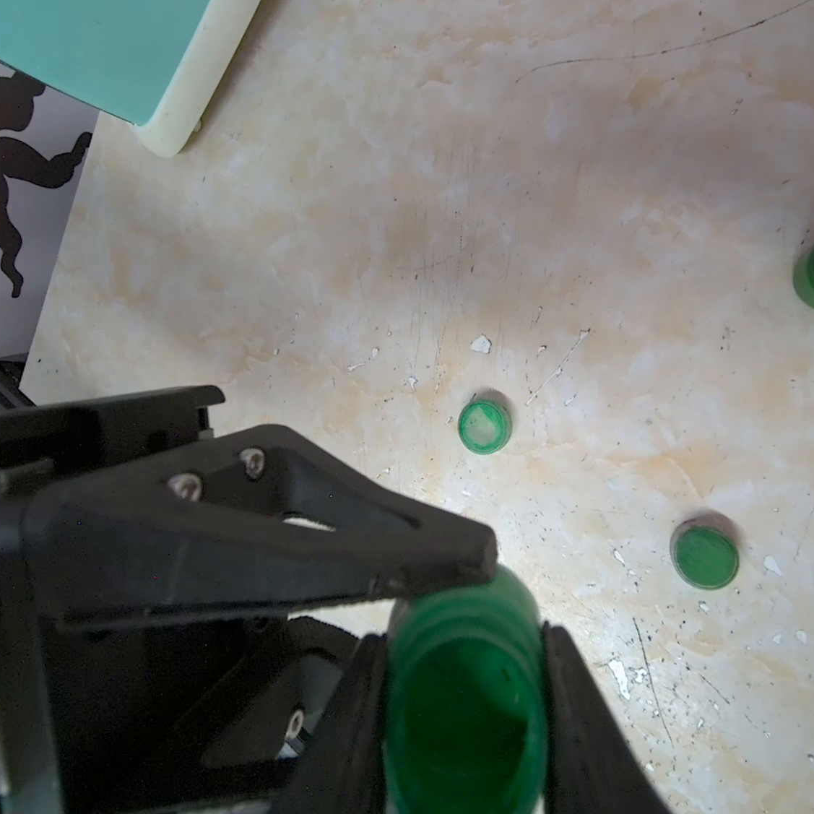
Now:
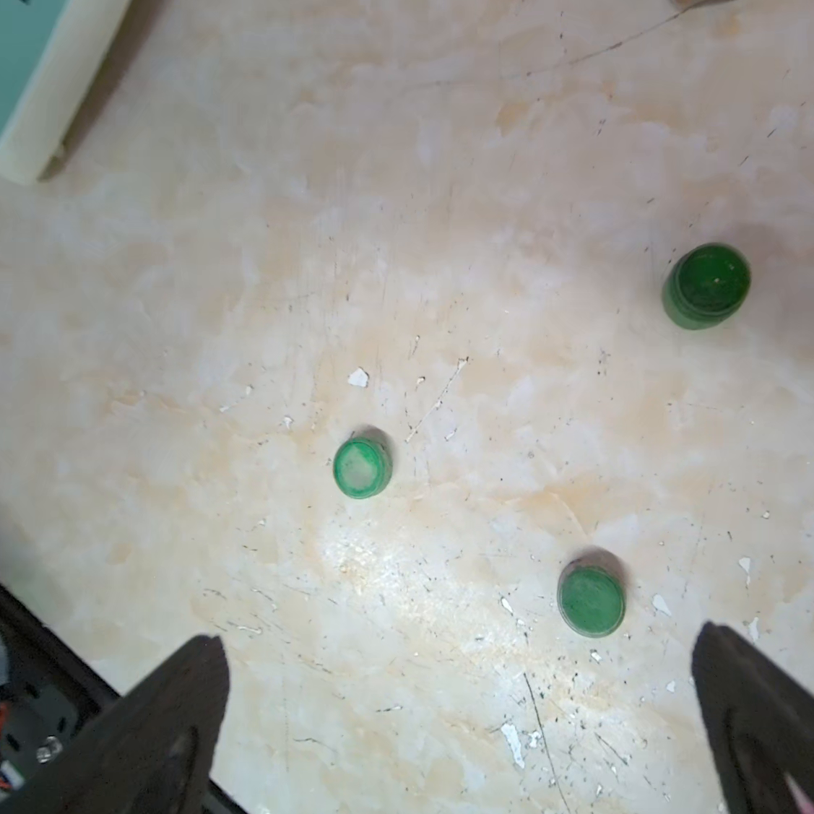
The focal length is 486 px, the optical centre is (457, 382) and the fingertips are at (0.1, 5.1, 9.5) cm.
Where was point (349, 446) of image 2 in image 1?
[474, 407]
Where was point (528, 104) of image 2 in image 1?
[662, 82]
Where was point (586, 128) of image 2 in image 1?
[722, 108]
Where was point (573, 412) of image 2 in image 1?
[694, 384]
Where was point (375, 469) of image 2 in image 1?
[498, 428]
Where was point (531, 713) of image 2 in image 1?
[638, 653]
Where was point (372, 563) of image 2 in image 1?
[490, 512]
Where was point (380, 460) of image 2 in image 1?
[503, 420]
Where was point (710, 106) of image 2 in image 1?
out of view
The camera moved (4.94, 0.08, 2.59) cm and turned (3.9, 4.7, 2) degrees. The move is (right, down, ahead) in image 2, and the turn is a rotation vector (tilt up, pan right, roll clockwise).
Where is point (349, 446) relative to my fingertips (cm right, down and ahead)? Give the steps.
Same point in image 1: (474, 407)
Lens distortion: small
Without the rotation = (474, 407) rotated by (-3.9, -4.7, -2) degrees = (436, 440)
Disparity in x = 436 - 349 = 87 px
Pixels from centre = 436 - 457 = -21 px
Depth = (focal length * move right - pixels from centre * move ahead) / disparity = (486 * 4.94 - (-21) * 2.59) / 87 = (2400.84 - (-54.39)) / 87 = 2455.23 / 87 = 28.2 cm
Right of the camera ≈ -6.2 cm
Down from the camera ≈ 3.5 cm
From the fingertips = (right, down, depth) - fingertips = (-6.2, 3.5, 28.2) - (0.1, 5.1, 9.5) = (-6.3, -1.6, 18.7) cm
Would closing now pinch that exact spot? no
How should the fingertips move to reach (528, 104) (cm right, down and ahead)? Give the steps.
Same point in image 1: (662, 82)
Lens distortion: small
Without the rotation = (662, 82) rotated by (-3.9, -4.7, -2) degrees = (601, 128)
Disparity in x = 601 - 528 = 73 px
Pixels from centre = 601 - 457 = 144 px
Depth = (focal length * move right - pixels from centre * move ahead) / disparity = (486 * 4.94 - 144 * 2.59) / 73 = (2400.84 - 372.96) / 73 = 2027.88 / 73 = 27.8 cm
Right of the camera ≈ 4.1 cm
Down from the camera ≈ -14.8 cm
From the fingertips = (right, down, depth) - fingertips = (4.1, -14.8, 27.8) - (0.1, 5.1, 9.5) = (4.0, -19.9, 18.3) cm
Would closing now pinch that exact spot? no
